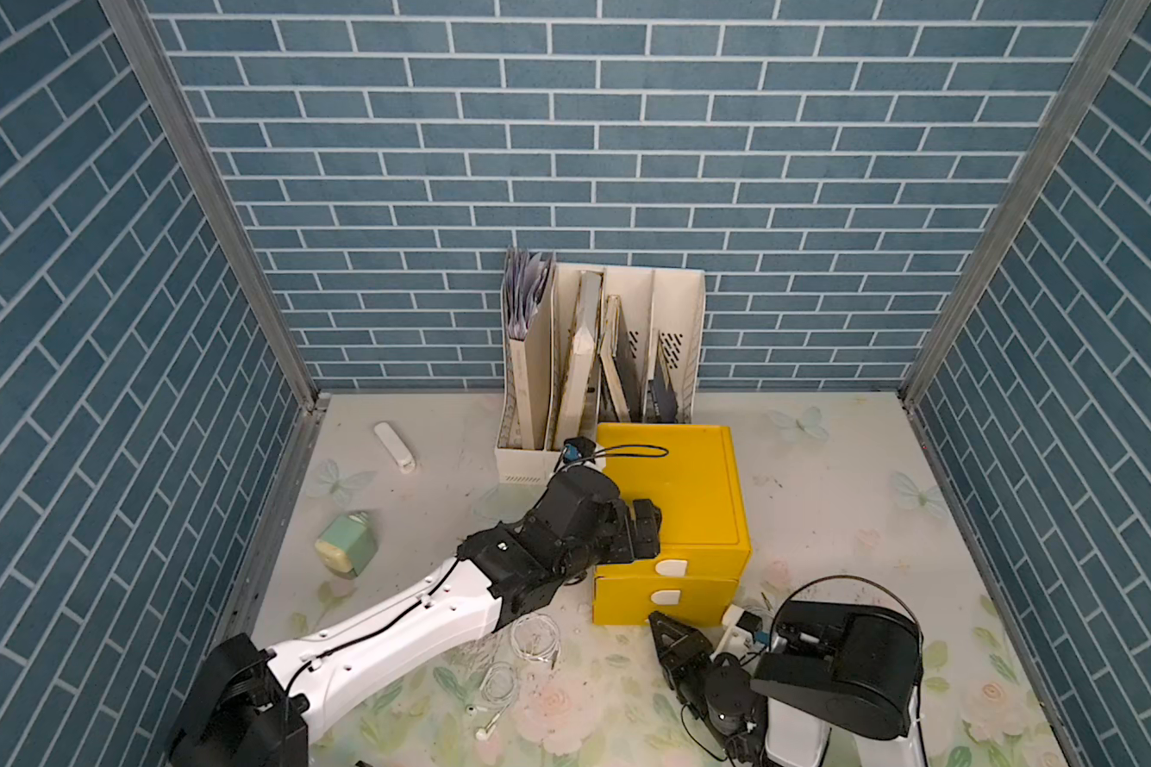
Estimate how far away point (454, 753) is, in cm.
82.0
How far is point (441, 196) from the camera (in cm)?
96.7
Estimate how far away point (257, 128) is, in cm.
88.5
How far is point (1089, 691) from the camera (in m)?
0.843
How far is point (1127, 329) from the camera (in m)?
0.783
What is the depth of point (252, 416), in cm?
107.8
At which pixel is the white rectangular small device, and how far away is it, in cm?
(404, 461), 109.5 cm
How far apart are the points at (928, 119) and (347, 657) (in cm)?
98.4
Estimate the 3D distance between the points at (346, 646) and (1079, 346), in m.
0.970
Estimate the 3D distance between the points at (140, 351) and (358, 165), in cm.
39.0
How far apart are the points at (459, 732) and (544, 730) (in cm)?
11.2
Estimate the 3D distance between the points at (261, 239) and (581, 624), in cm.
78.9
